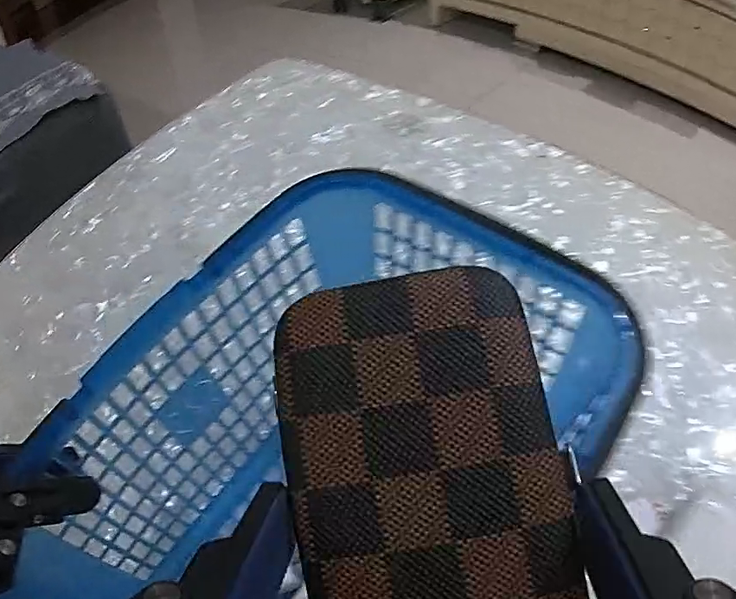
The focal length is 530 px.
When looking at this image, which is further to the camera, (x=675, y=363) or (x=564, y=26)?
(x=564, y=26)

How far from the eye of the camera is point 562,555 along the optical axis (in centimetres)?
9.8

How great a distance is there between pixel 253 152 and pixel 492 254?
354 mm

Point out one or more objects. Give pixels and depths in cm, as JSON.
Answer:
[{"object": "checkered case", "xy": [433, 490], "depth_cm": 10.6}]

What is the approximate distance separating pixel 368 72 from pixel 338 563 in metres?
1.64

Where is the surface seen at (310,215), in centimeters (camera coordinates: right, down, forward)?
(-2.9, -4.2, 26.3)

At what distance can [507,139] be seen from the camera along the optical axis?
0.50 meters

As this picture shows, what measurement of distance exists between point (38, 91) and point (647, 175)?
133.1 centimetres

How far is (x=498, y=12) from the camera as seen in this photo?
4.996 feet

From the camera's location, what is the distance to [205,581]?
8.0cm

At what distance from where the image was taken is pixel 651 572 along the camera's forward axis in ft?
0.23

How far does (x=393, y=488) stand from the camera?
107mm

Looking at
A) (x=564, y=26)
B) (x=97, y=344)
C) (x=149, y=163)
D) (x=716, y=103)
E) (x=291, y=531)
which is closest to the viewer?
(x=291, y=531)

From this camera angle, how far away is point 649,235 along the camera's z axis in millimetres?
409

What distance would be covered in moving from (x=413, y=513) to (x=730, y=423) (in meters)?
0.31

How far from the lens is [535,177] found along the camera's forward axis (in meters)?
0.46

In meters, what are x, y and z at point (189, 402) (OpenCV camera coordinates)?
(-0.089, 0.049, 0.249)

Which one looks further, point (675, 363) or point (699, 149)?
point (699, 149)
